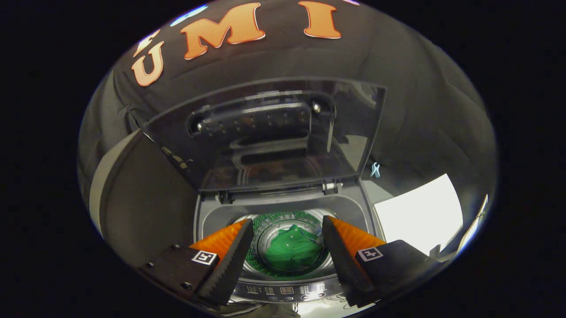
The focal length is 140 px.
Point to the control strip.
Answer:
[287,290]

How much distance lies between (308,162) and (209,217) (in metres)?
0.260

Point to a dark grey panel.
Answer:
(146, 207)

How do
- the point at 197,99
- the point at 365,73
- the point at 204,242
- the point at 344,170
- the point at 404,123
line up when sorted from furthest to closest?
the point at 404,123
the point at 365,73
the point at 344,170
the point at 197,99
the point at 204,242

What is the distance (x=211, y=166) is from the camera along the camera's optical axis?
239 millimetres

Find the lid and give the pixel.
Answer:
(265, 132)

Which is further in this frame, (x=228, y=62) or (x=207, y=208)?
(x=228, y=62)

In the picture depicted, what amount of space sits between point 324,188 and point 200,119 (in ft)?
0.907

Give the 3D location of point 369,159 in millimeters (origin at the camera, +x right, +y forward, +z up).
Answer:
(634, 971, 14)

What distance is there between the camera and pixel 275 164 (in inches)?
9.82

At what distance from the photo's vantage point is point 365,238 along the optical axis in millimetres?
89

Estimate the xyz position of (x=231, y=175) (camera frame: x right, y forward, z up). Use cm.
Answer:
(-10.7, 26.1, -3.2)

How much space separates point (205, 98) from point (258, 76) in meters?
0.499

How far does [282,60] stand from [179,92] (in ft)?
1.821

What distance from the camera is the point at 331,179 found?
0.287 metres

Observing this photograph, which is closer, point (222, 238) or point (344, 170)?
point (222, 238)

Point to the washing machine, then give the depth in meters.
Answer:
[212,216], 0.274 meters

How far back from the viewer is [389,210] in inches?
10.55

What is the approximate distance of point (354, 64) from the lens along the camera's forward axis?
460mm

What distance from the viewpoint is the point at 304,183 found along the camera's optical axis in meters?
0.293

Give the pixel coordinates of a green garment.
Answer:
(294, 251)

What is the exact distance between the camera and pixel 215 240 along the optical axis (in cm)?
9.3
